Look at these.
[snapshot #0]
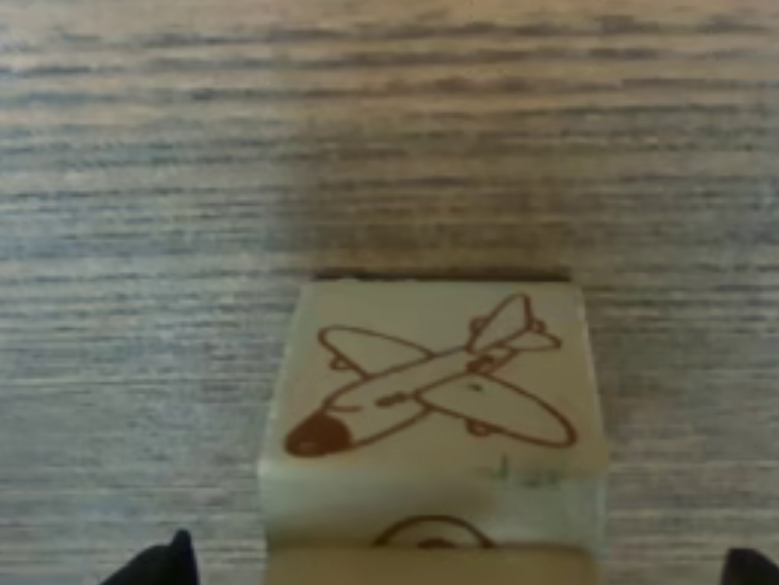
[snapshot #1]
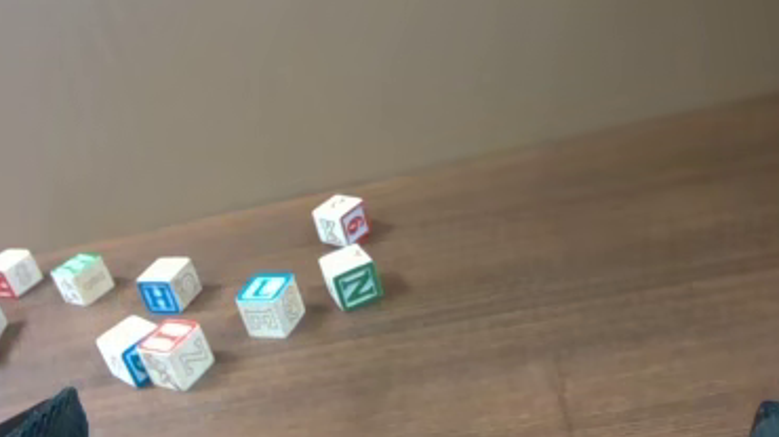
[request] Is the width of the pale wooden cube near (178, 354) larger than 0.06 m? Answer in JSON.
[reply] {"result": false}
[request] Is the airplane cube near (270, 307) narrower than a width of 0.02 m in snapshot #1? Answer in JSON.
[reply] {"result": false}
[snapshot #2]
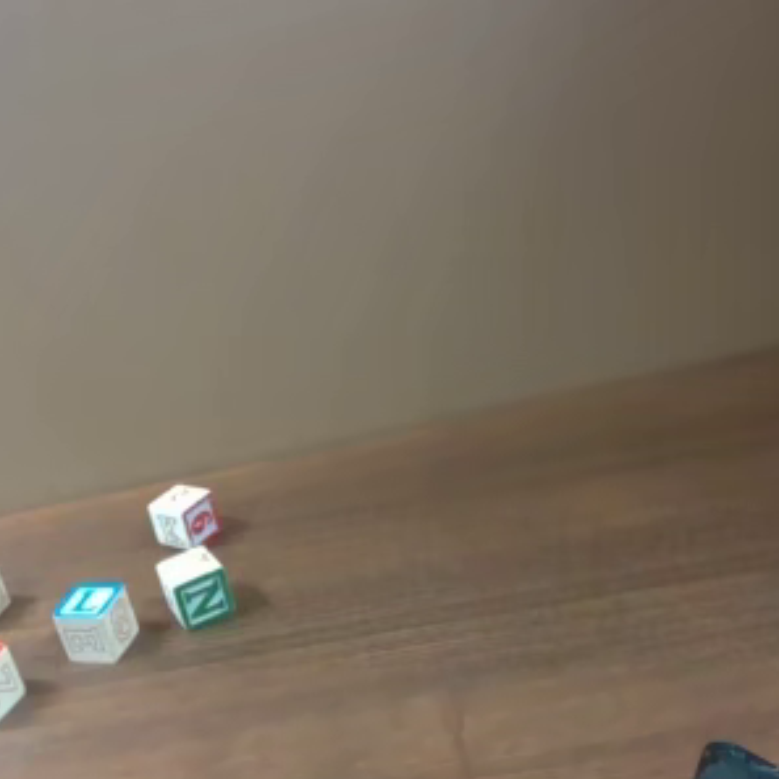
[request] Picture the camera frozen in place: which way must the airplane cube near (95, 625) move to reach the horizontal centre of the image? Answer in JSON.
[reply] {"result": "right"}
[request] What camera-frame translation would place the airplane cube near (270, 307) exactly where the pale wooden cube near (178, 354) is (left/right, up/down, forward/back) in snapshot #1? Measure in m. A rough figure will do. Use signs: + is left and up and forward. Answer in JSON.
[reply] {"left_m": 0.05, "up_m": -0.02, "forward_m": -0.02}
